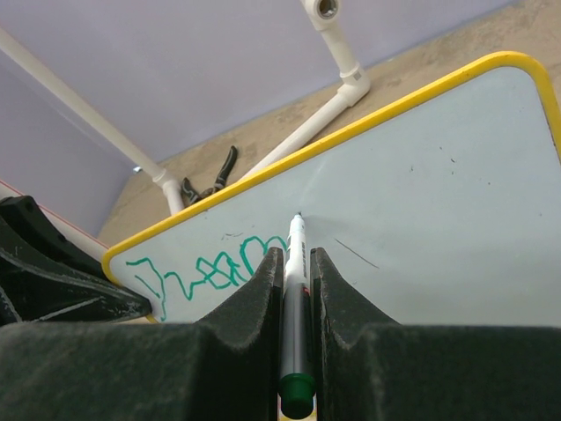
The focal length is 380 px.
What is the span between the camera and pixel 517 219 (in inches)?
7.43

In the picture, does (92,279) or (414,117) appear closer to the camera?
(414,117)

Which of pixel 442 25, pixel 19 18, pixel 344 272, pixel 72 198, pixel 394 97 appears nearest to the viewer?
pixel 344 272

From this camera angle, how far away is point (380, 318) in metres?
0.092

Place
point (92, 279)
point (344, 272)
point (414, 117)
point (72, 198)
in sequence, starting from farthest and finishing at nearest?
point (72, 198) → point (92, 279) → point (344, 272) → point (414, 117)

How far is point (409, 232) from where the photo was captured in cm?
20.6

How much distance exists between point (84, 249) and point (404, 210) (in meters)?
0.256

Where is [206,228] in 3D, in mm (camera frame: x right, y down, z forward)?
(-46, 11, 245)

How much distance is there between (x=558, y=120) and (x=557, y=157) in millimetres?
18

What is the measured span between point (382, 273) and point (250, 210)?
0.086 m

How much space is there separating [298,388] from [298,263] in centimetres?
6.1

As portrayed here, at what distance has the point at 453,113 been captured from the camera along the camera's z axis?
17.5 centimetres

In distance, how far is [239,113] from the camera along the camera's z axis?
805mm

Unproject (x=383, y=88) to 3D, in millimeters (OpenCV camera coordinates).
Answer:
(156, -184, 570)

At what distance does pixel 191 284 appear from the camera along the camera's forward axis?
27.6 cm

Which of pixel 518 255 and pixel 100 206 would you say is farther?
pixel 100 206

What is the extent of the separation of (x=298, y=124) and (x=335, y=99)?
0.093 m

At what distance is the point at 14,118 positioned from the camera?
32.56 inches

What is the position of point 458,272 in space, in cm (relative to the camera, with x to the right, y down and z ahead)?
(10.0, 3.5, 20.9)

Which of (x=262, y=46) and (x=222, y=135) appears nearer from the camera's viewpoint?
(x=262, y=46)

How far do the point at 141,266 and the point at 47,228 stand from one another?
0.255ft

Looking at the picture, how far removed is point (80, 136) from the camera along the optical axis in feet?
3.081

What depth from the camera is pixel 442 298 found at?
219 millimetres
